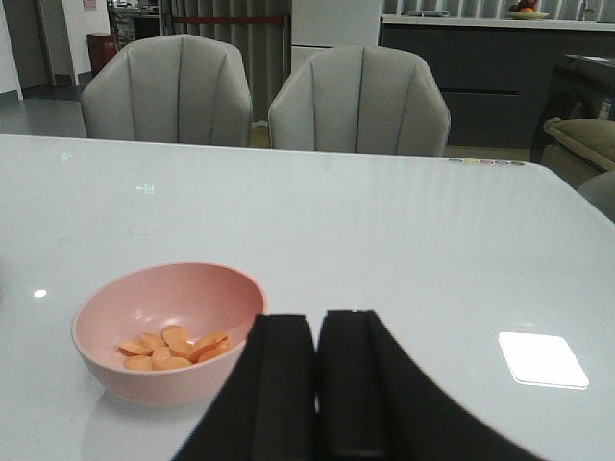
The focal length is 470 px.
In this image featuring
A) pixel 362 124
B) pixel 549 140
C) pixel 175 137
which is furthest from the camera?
pixel 549 140

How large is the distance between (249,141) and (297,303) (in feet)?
2.973

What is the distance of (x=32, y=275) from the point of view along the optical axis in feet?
1.588

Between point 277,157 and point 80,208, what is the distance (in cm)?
35.4

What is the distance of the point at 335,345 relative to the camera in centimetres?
10.3

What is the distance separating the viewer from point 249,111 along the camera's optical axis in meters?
1.269

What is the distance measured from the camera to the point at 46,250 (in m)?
0.534

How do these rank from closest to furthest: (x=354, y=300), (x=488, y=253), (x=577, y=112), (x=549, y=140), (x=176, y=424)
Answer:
(x=176, y=424) → (x=354, y=300) → (x=488, y=253) → (x=549, y=140) → (x=577, y=112)

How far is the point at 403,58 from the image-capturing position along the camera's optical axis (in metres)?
1.276

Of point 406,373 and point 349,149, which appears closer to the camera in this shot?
point 406,373

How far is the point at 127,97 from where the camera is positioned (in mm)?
1350

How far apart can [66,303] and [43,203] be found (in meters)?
0.272

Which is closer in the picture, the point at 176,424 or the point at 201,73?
the point at 176,424

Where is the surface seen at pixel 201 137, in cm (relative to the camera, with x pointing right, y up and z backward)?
(-30.1, 23.7, -137.8)

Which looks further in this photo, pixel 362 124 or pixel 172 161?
pixel 362 124

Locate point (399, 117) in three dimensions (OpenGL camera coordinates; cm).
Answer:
(25.2, 27.2, -126.6)

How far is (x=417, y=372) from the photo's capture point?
0.288 ft

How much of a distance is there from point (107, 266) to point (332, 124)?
910mm

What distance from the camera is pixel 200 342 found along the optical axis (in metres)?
0.378

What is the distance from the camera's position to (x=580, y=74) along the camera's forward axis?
178.6 cm

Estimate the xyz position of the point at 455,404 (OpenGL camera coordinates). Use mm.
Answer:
(25, -30, -78)

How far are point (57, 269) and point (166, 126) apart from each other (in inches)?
38.16

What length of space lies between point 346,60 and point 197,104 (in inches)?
17.32
